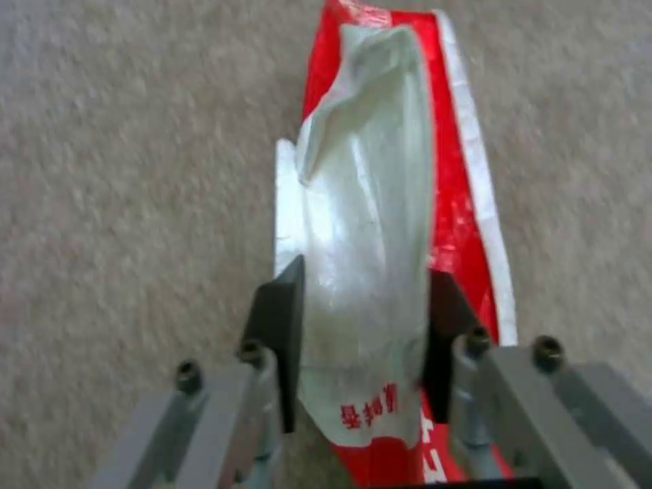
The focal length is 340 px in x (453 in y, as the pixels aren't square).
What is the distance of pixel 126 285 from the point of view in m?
0.128

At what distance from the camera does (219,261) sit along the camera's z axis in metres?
0.135

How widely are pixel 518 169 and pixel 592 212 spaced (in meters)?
0.041

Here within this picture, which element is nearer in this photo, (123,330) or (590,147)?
(123,330)

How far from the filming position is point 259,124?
14.6 cm

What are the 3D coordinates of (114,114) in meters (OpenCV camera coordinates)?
(-0.086, -0.039, 0.136)

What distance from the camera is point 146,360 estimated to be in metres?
0.125

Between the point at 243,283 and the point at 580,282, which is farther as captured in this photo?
the point at 580,282

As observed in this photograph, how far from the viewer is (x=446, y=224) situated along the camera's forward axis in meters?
0.123

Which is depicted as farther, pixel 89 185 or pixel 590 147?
pixel 590 147

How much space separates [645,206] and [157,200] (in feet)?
0.761

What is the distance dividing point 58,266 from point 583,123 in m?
0.243

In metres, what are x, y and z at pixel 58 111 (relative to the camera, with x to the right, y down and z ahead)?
(-0.107, -0.039, 0.133)

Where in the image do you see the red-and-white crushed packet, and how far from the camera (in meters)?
[380,244], 0.114 meters

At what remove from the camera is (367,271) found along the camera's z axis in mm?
115

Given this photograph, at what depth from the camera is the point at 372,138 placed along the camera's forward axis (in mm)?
116

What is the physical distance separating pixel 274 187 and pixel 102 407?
0.089 m

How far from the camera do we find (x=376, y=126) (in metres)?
0.115
